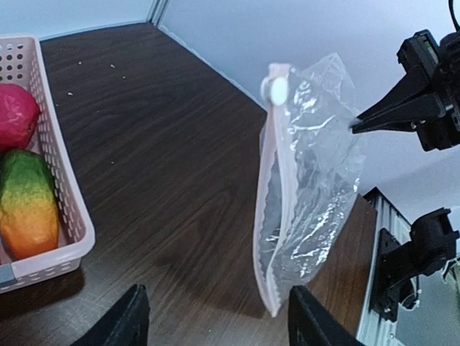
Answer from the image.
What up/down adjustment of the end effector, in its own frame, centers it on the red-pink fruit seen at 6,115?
1.3 inches up
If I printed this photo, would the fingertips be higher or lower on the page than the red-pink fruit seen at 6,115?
Lower
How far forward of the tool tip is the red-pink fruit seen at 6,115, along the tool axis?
About 5.8 inches
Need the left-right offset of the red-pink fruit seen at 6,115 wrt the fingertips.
8.2 inches to the left
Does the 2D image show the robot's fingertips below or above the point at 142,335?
Above
